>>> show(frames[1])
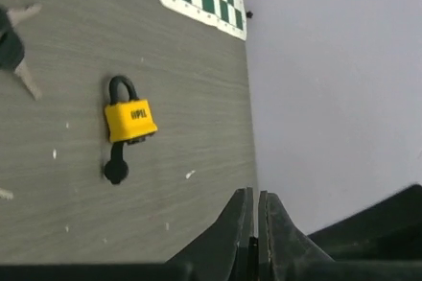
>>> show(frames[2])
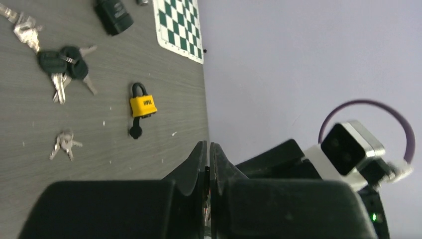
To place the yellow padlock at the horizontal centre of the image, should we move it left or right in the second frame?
right
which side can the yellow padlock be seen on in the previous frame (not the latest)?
left
